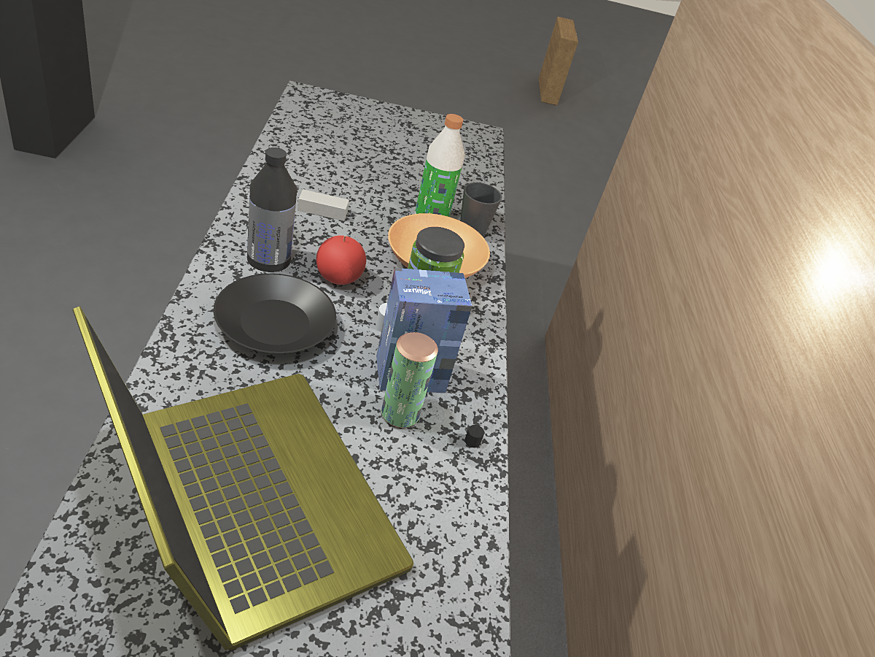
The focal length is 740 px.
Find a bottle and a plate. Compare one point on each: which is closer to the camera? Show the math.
Bottle: at (442, 170), depth ~ 128.6 cm
Plate: at (274, 313), depth ~ 110.5 cm
Depths: 110.5 < 128.6
Closer to the camera: plate
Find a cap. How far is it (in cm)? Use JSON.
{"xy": [474, 436], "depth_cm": 98.1}
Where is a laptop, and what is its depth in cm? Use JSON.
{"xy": [251, 501], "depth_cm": 84.8}
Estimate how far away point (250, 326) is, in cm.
107.4
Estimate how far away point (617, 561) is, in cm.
129.8
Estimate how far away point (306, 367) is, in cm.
104.1
